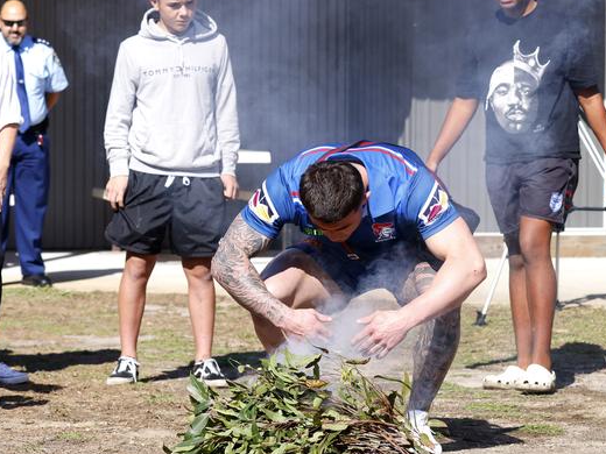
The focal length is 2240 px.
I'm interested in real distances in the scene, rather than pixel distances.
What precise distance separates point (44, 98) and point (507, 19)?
20.0 feet

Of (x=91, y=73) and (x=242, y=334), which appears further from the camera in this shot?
(x=91, y=73)

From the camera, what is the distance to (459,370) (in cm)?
1040

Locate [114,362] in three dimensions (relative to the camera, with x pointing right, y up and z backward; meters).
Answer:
(-0.90, -0.65, -10.73)

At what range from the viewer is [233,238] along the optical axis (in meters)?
7.61

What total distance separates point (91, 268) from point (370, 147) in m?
10.1

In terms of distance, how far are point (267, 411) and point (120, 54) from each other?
3.28 metres

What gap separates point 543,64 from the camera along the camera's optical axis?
962cm

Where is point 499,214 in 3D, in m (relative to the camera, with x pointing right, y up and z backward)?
(0.87, 0.05, -9.88)

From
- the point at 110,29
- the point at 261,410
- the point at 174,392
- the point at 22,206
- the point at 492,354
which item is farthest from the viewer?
the point at 110,29

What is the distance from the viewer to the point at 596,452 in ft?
24.7

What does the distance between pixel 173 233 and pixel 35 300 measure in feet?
15.9

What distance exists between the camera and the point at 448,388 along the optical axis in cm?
958

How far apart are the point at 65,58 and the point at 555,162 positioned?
397 inches

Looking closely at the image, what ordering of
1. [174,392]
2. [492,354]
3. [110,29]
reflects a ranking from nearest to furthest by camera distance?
1. [174,392]
2. [492,354]
3. [110,29]

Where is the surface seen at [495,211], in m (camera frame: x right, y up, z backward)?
(0.85, 0.07, -9.90)

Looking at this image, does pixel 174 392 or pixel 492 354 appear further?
pixel 492 354

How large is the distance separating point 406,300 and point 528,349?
2138 millimetres

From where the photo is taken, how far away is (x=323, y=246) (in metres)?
7.87

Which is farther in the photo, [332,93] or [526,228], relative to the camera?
[332,93]

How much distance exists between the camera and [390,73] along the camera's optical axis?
1940 centimetres

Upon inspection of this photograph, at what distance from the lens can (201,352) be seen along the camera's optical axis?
968 cm

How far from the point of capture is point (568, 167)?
9.62m
